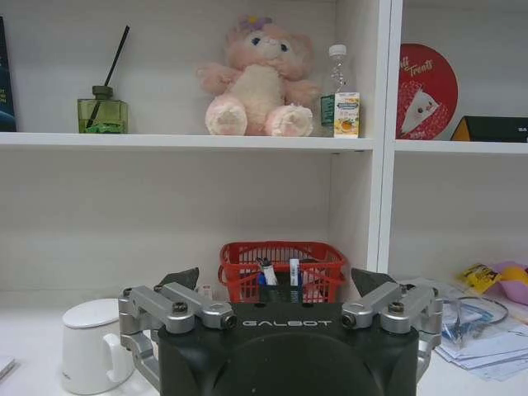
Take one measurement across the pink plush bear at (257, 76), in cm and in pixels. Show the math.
Real size ≈ 22.1 cm
Edge pixels: (198, 75), (304, 77)
Size in the image = √((304 − 198)² + (77 − 75)²) = 106 px
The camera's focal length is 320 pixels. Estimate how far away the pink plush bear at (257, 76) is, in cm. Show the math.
Distance = focal length × real size ÷ size in the image = 320 × 22.1 ÷ 106 = 66.7 cm
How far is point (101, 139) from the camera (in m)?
0.496
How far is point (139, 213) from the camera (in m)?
0.749
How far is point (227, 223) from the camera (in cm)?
76.7
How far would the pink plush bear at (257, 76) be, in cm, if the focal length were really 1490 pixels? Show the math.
Distance = focal length × real size ÷ size in the image = 1490 × 22.1 ÷ 106 = 310.7 cm
